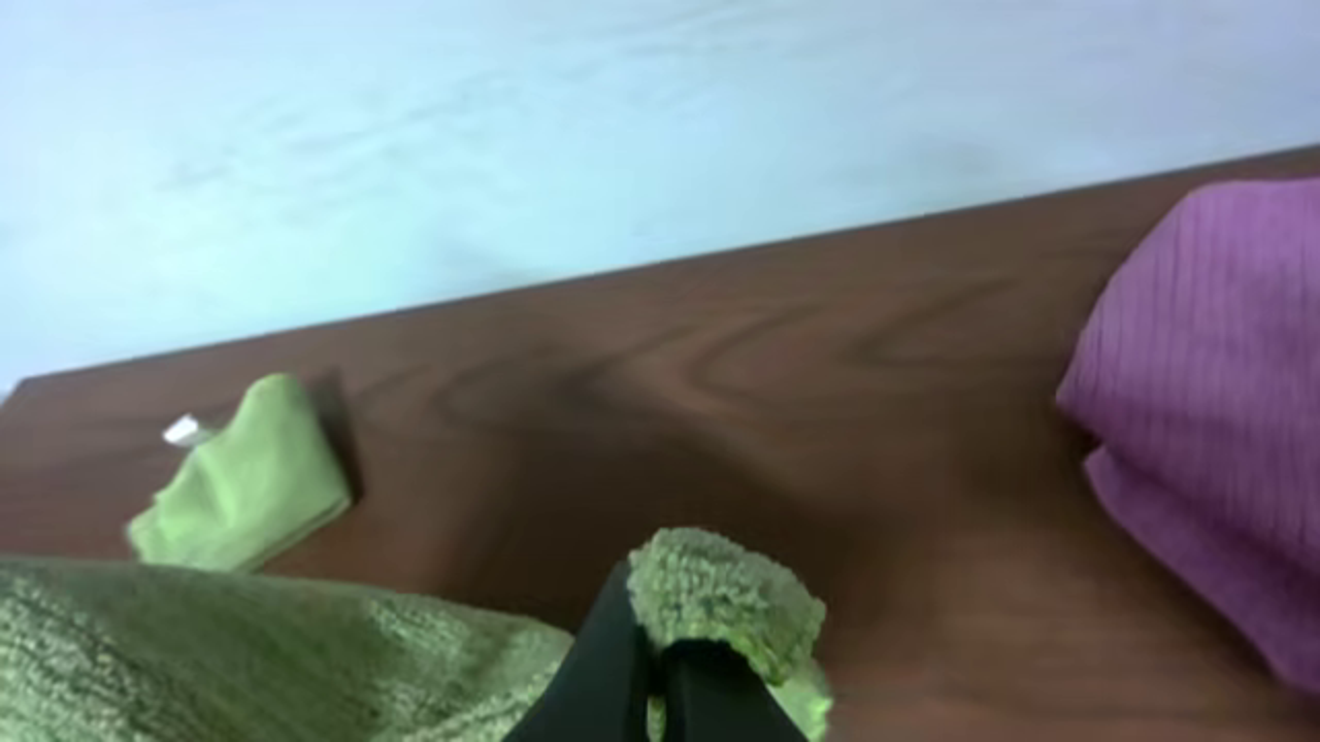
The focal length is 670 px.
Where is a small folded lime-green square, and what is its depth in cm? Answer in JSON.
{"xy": [244, 479], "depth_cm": 48.2}
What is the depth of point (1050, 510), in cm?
32.4
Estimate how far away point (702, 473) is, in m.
0.400
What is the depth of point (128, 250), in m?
0.593
